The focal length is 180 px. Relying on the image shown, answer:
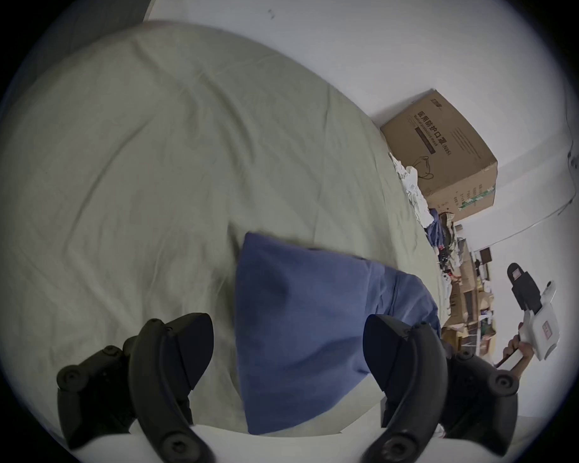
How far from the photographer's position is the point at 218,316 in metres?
0.128

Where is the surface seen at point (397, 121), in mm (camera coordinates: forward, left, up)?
(865, -681, 707)

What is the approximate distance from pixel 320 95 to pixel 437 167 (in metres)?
0.644

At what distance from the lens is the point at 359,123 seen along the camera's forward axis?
623mm

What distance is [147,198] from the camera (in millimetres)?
124

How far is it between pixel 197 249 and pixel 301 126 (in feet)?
0.990

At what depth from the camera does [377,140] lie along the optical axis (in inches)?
26.99

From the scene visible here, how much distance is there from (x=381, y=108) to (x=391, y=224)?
3.030 feet

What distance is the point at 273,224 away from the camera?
0.193 m

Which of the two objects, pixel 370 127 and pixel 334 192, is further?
pixel 370 127

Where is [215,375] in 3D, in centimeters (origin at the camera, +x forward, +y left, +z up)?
(10.5, 6.0, -11.5)

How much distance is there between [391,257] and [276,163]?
300 millimetres

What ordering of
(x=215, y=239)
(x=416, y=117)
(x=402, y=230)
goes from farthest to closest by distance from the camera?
(x=416, y=117)
(x=402, y=230)
(x=215, y=239)

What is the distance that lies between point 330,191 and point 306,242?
0.116m

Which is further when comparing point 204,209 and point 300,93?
point 300,93

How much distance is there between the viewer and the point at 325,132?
369 millimetres

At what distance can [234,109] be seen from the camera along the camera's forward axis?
227mm

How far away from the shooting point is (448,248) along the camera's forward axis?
2.546 feet

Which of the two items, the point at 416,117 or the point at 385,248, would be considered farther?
the point at 416,117

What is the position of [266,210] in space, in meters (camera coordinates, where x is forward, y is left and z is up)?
(0.194, 0.025, 0.023)

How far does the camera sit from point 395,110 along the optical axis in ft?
2.758

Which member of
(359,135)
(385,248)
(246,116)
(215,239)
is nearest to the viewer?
(215,239)

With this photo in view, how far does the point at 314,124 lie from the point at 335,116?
0.596 feet
